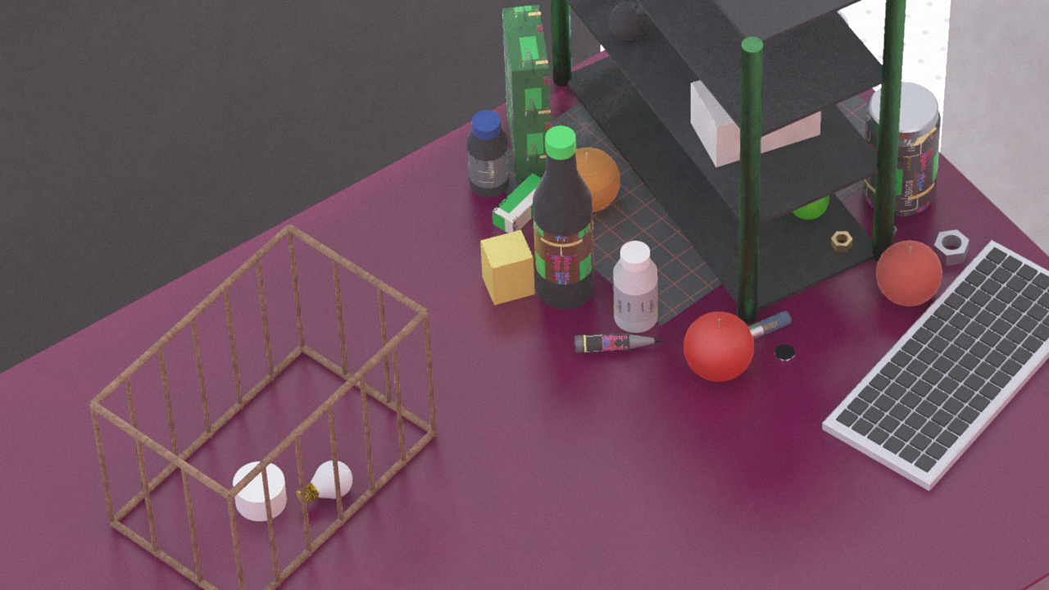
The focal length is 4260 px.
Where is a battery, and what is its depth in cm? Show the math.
Position in the image: (769, 324)
Opposite edges: (751, 332), (789, 316)
Apparent size = √((789 - 751)² + (332 - 316)²) = 41 px
Real size ≈ 4.3 cm
Distance = focal length · real size / apparent size = 4260 · 4.3 / 41 = 446.8 cm
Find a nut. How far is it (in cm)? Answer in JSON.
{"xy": [842, 237], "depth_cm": 442.5}
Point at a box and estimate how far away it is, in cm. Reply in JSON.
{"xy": [516, 206], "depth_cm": 444.8}
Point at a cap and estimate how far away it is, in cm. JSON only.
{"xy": [255, 493], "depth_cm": 420.5}
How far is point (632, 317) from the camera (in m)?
4.344
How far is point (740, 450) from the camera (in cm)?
426.2
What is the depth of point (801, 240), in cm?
443.0
